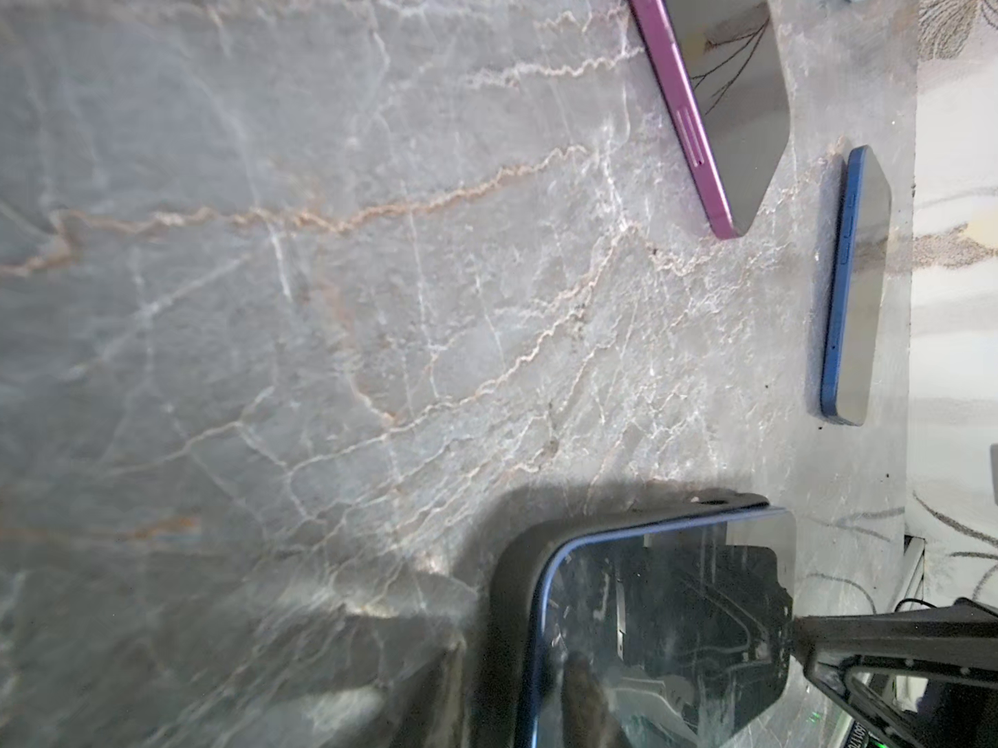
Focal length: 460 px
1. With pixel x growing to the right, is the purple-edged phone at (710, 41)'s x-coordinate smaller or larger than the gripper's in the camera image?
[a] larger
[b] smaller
a
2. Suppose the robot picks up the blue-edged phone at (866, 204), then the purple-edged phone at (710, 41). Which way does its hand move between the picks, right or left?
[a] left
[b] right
a
